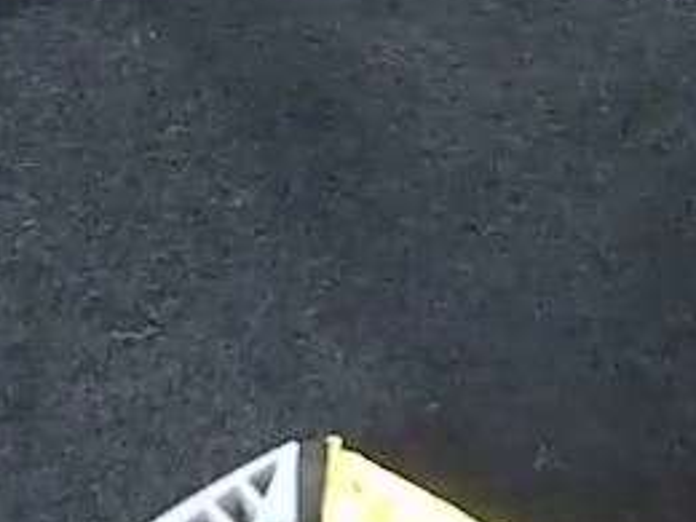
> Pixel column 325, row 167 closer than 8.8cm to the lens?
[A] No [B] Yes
A
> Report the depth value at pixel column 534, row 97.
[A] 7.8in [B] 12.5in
A
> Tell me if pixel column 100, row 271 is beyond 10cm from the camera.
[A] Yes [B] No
A
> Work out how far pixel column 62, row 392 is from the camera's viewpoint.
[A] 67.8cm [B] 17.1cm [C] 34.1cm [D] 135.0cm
B
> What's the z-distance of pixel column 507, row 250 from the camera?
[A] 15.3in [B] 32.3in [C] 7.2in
C
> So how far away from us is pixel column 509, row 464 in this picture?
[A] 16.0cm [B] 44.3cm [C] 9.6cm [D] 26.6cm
A
